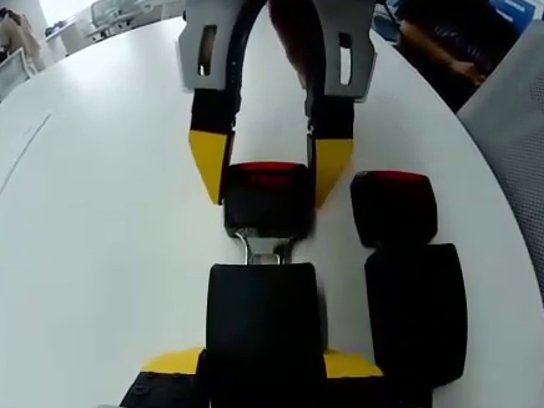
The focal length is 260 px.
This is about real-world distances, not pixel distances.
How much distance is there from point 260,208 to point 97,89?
347 millimetres

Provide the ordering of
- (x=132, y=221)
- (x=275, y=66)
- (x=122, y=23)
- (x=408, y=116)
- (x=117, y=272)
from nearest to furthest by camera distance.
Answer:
(x=117, y=272) → (x=132, y=221) → (x=408, y=116) → (x=275, y=66) → (x=122, y=23)

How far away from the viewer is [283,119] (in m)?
0.235

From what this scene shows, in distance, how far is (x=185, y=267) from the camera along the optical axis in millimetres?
154

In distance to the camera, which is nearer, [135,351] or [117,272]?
[135,351]

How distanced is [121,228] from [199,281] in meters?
0.075

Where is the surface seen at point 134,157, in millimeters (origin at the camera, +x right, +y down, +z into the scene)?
(-122, -43, 212)

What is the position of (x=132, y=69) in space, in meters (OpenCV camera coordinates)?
(-0.214, -0.218, 0.338)

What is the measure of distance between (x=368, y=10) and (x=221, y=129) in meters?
0.104

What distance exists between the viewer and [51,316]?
0.421 ft

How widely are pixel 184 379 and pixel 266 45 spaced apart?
412mm

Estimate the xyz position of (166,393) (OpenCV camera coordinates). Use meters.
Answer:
(-0.033, 0.059, 0.063)

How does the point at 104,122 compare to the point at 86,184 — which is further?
the point at 104,122

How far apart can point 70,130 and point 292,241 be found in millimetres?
302

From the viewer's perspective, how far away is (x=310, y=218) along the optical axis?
0.173m

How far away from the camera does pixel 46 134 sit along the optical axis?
0.258 meters

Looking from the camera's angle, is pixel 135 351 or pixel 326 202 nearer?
pixel 135 351

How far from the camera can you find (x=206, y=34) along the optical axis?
4.65 inches

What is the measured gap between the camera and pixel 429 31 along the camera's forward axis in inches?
26.08

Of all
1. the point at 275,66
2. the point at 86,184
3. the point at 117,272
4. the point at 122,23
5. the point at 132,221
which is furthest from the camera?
the point at 122,23

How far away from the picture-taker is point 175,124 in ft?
0.776

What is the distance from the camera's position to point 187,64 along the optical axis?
125 mm

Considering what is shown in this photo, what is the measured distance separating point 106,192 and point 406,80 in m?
0.369
